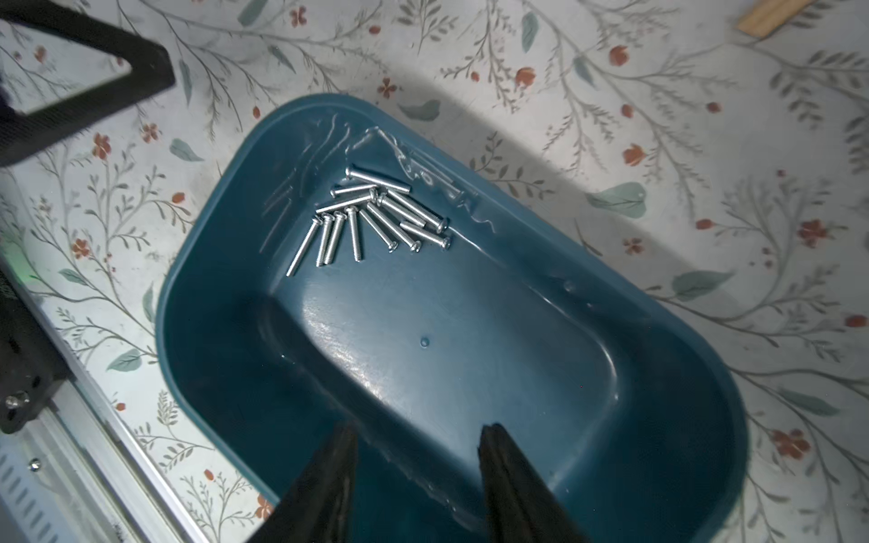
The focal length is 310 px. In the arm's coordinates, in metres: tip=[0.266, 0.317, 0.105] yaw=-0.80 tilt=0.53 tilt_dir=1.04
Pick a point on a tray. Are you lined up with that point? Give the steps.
Tray: at (430, 344)
Where the gripper would land: (449, 360)
Offset right in the picture ≈ -0.012 m
Offset up in the picture ≈ 0.009 m
Picture right, in the arm's axes = (cos(yaw), sin(yaw)) = (cos(-0.80), sin(-0.80)) = (0.697, -0.717)
Picture up, in the arm's axes = (-sin(yaw), cos(yaw)) = (0.717, 0.697)
Move = offset right × picture right + offset up × picture up = -0.012 × (0.697, -0.717) + 0.009 × (0.717, 0.697) = (-0.002, 0.015) m
Target = tip + move = (0.266, 0.317) + (-0.002, 0.015) = (0.264, 0.332) m
Length of the move = √((-0.002)² + 0.015²) = 0.015 m
Lined up (within 0.02 m)? 0.015 < 0.02, so yes
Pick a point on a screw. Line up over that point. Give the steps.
Screw: at (408, 227)
Where the gripper would land: (449, 360)
Offset right in the picture ≈ -0.025 m
Offset up in the picture ≈ 0.077 m
Picture right, in the arm's axes = (cos(yaw), sin(yaw)) = (cos(-0.80), sin(-0.80)) = (0.697, -0.717)
Picture up, in the arm's axes = (-sin(yaw), cos(yaw)) = (0.717, 0.697)
Move = offset right × picture right + offset up × picture up = -0.025 × (0.697, -0.717) + 0.077 × (0.717, 0.697) = (0.038, 0.072) m
Target = tip + move = (0.266, 0.317) + (0.038, 0.072) = (0.304, 0.389) m
Length of the move = √(0.038² + 0.072²) = 0.081 m
Lined up before the move (within 0.02 m)? 0.081 ≥ 0.02, so no
